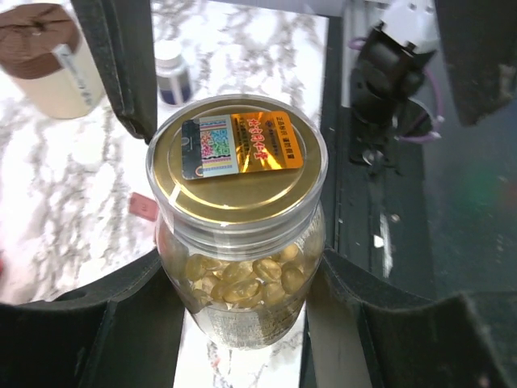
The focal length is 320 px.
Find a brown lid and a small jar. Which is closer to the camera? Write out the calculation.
Brown lid: pixel (33, 28), depth ≈ 40.5 cm
Small jar: pixel (173, 78), depth ≈ 45.2 cm
Comparison: 40.5 < 45.2
Closer: brown lid
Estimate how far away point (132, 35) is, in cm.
6.2
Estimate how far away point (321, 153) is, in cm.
7.1
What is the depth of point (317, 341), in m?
0.11
